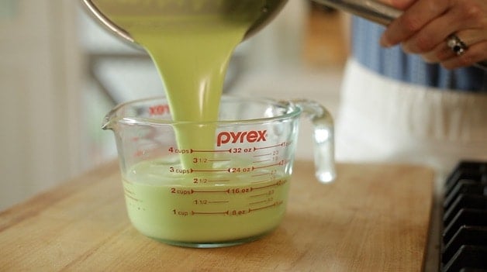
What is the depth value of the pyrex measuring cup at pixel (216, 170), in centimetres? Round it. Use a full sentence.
The estimated depth of the pyrex measuring cup at pixel (216, 170) from the camera is 87 cm.
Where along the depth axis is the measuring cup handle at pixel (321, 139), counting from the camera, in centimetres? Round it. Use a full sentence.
Seen from the camera, the measuring cup handle at pixel (321, 139) lies at a depth of 93 cm.
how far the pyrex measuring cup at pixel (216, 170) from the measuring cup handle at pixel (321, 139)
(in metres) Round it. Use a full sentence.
The distance separating the pyrex measuring cup at pixel (216, 170) and the measuring cup handle at pixel (321, 139) is roughly 0.11 m.
